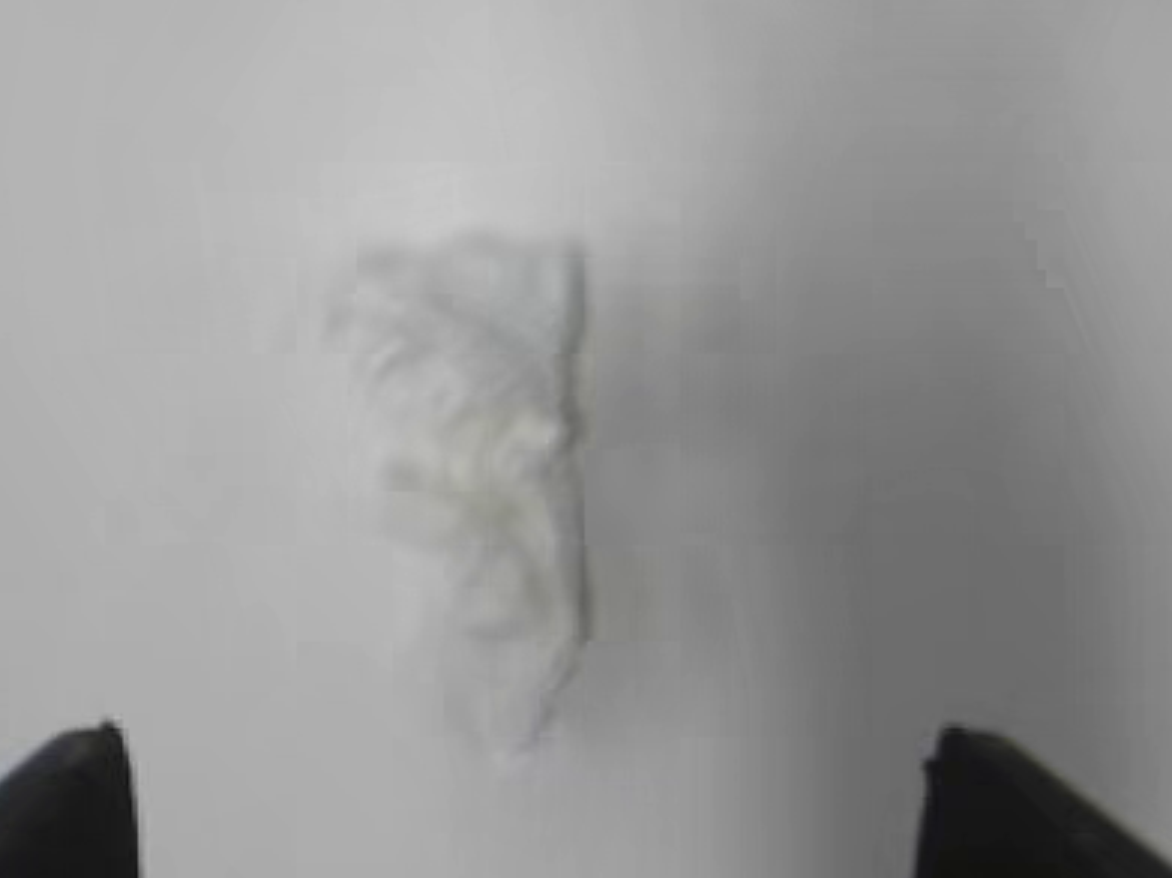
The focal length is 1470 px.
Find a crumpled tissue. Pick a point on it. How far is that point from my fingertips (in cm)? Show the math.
Where the fingertips would meet: at (516, 836), depth ≈ 12.0 cm
Crumpled tissue: at (475, 477), depth ≈ 26.0 cm
Forward = object depth − fingertip depth = 26.0 − 12.0 = 14.0 cm
Right of the fingertips ≈ -0.5 cm
Down from the fingertips ≈ -2.6 cm
Straight-line distance = √(forward² + right² + down²) = √(14.0² + (-0.5)² + (-2.6)²) = 14.2 cm
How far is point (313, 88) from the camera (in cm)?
26.7
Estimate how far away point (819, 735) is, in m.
0.28
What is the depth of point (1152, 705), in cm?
26.9
